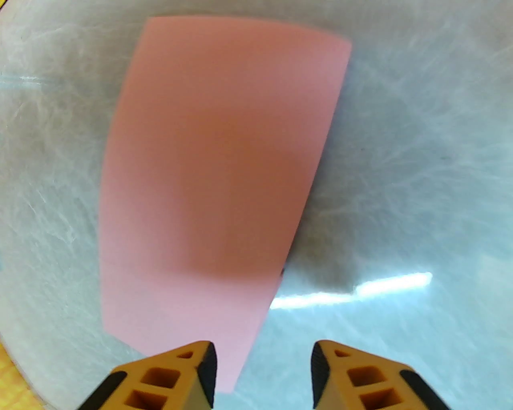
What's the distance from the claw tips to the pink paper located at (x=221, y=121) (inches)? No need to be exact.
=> About 3 in.
